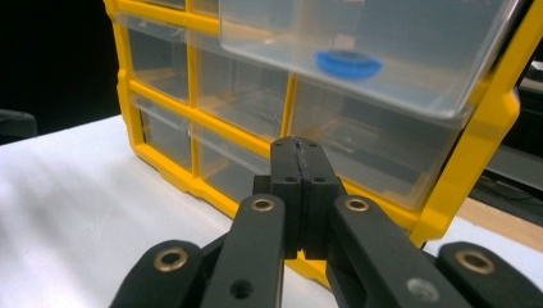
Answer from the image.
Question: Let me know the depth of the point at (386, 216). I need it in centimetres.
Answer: The point at (386, 216) sits about 7.2 centimetres away.

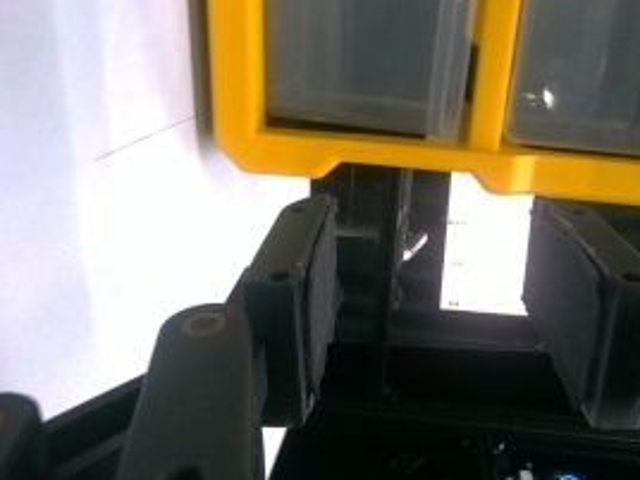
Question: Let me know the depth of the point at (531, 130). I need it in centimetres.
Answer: The point at (531, 130) sits about 19.1 centimetres away.

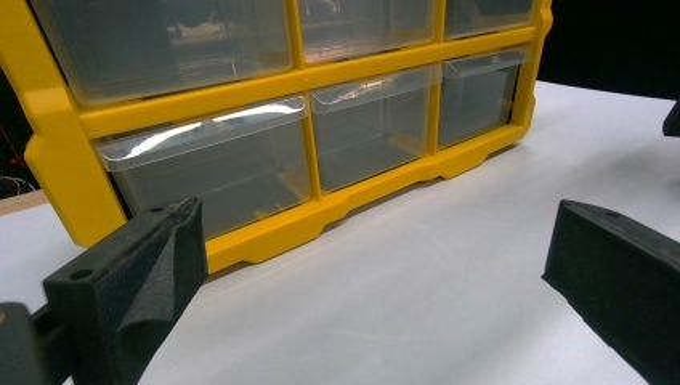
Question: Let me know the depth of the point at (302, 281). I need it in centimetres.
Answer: The point at (302, 281) sits about 22.7 centimetres away.

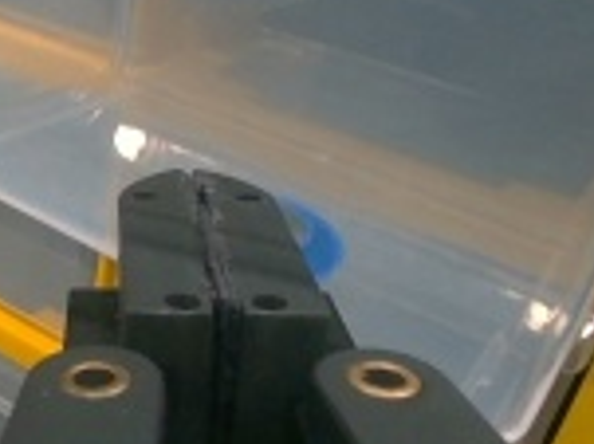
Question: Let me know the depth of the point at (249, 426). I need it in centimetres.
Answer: The point at (249, 426) sits about 8.8 centimetres away.

